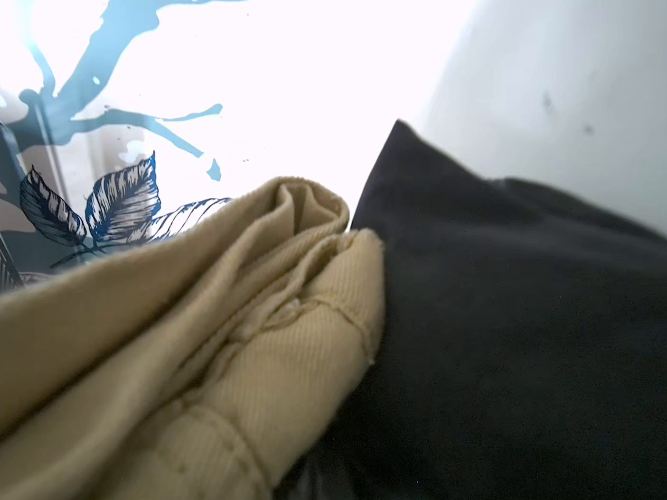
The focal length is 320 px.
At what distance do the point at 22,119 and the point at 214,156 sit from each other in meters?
0.204

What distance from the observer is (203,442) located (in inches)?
2.42

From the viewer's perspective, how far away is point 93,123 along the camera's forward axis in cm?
33.9

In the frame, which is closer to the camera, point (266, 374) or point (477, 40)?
point (266, 374)

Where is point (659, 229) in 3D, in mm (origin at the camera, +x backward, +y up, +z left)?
(-99, 5, -93)

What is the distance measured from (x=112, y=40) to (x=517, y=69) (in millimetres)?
346

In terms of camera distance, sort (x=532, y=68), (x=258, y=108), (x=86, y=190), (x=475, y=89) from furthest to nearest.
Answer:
(x=86, y=190), (x=258, y=108), (x=475, y=89), (x=532, y=68)

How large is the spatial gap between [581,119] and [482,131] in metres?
0.046

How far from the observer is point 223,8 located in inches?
11.29

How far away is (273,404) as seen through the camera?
0.227 feet

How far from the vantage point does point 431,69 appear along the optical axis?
0.208 m

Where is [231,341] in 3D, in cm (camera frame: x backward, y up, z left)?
(-7.9, -2.1, 2.6)

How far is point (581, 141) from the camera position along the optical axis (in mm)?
122

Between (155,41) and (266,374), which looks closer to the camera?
(266,374)

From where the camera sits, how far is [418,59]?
222mm

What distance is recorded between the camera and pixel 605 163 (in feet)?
0.372

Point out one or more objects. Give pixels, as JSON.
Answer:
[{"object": "black trousers", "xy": [542, 331]}, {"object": "mustard cloth", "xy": [109, 357]}]

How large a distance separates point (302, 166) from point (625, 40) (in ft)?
1.081
